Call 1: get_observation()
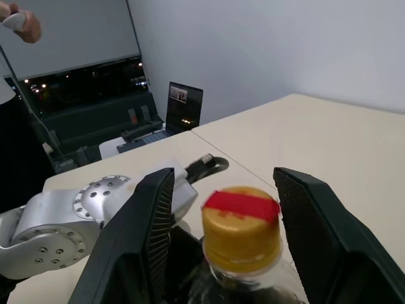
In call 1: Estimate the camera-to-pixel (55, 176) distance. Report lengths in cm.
roughly 66.7 centimetres
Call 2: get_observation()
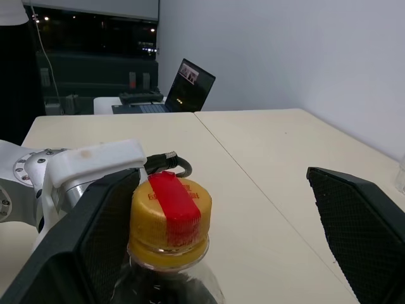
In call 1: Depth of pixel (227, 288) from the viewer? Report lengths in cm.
roughly 9.4 centimetres
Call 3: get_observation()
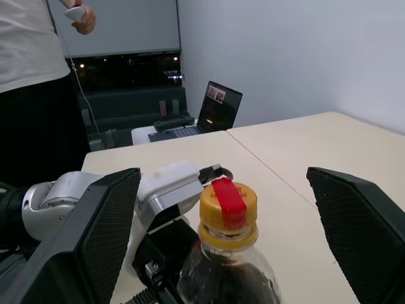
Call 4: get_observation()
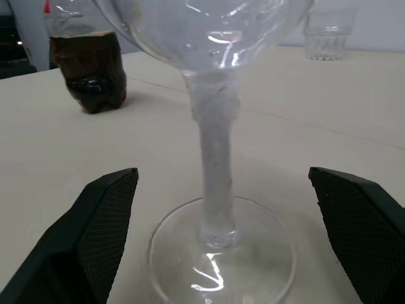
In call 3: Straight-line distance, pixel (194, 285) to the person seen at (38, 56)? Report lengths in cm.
roughly 89.7 centimetres
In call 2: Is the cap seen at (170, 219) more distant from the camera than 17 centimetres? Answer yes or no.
no
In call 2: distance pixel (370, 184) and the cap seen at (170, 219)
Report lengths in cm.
roughly 6.2 centimetres
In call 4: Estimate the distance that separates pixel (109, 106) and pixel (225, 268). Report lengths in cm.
roughly 27.7 centimetres
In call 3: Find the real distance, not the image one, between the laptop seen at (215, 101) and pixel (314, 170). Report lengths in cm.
roughly 89.4 centimetres
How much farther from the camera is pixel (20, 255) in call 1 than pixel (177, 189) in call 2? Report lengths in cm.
10.2 centimetres
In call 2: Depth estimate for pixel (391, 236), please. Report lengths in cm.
roughly 6.0 centimetres
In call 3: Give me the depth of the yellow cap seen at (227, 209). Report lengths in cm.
roughly 10.5 centimetres
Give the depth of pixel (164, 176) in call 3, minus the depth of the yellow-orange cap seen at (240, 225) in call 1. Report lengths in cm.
7.8 centimetres
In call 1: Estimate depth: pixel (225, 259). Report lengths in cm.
roughly 8.0 centimetres
